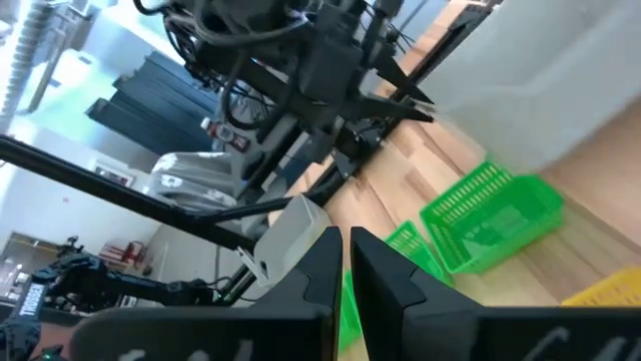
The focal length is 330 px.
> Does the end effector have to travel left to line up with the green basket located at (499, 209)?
no
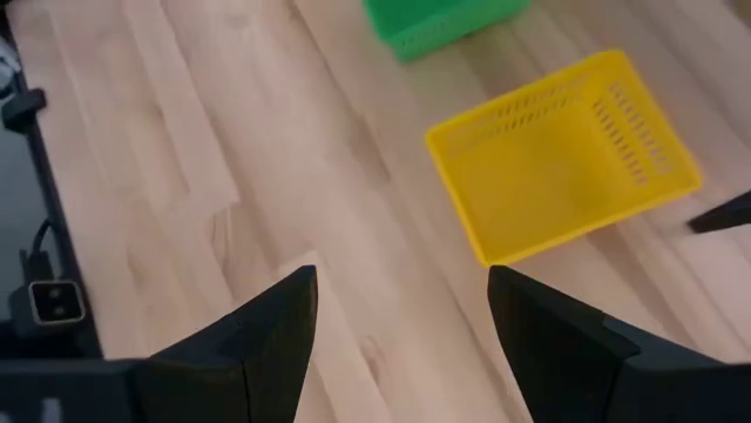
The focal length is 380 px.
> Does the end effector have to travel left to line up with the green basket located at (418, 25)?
no
